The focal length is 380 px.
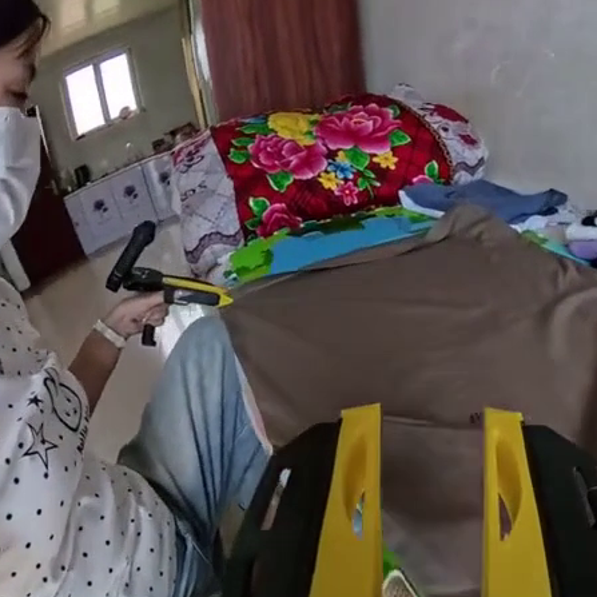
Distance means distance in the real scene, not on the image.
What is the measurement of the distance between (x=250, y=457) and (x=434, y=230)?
2.071 feet

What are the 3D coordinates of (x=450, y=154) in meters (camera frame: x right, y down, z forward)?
(0.437, -0.476, 1.115)

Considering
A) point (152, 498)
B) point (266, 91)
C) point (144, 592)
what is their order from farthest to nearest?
point (266, 91) > point (152, 498) > point (144, 592)

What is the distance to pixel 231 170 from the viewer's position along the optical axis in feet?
3.599

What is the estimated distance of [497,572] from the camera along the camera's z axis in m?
0.048

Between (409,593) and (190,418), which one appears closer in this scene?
(409,593)

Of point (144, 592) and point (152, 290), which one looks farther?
point (152, 290)

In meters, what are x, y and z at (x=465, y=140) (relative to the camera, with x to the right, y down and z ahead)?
(0.492, -0.541, 1.131)

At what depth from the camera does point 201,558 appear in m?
0.477

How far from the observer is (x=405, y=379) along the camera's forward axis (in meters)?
0.409

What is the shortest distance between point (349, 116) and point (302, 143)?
0.201 metres

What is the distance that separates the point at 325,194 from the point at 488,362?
0.742 meters

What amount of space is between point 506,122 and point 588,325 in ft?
3.024

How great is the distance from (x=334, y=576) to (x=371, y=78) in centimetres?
199.4

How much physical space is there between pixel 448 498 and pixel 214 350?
0.560 meters

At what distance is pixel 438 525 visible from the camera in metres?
0.221

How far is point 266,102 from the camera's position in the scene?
1638 mm

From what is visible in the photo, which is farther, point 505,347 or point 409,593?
point 505,347

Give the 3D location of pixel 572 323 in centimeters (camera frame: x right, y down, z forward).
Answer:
(37.1, 1.5, 42.9)

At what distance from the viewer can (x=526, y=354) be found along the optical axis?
1.289 ft

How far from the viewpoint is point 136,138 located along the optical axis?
15.495 ft

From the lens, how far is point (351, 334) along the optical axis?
526mm

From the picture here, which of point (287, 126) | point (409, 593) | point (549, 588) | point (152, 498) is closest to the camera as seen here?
point (549, 588)
